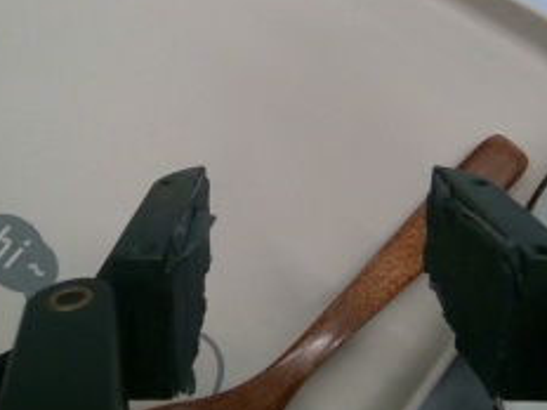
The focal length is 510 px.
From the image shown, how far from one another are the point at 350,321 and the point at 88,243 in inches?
3.25

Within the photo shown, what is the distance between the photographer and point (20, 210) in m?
0.164

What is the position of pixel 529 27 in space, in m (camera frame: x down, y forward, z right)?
(-0.066, 0.184, 0.094)

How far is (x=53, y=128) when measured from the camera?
0.580 ft

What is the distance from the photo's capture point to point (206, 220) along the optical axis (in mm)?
90

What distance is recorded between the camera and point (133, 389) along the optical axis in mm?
77

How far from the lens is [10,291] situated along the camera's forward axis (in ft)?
0.503

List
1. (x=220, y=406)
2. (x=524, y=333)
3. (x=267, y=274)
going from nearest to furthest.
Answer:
(x=524, y=333) < (x=220, y=406) < (x=267, y=274)

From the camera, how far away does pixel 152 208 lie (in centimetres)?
8.5

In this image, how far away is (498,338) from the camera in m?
0.074

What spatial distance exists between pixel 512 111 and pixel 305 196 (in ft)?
0.264

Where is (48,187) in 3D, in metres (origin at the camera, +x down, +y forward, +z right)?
(-0.006, 0.167, -0.074)

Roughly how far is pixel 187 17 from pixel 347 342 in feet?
0.439

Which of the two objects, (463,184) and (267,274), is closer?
(463,184)

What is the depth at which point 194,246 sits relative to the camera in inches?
3.21

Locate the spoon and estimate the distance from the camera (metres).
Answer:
[354,305], 0.141 metres

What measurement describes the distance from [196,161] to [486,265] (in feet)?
0.368

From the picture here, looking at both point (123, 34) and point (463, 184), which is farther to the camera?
point (123, 34)
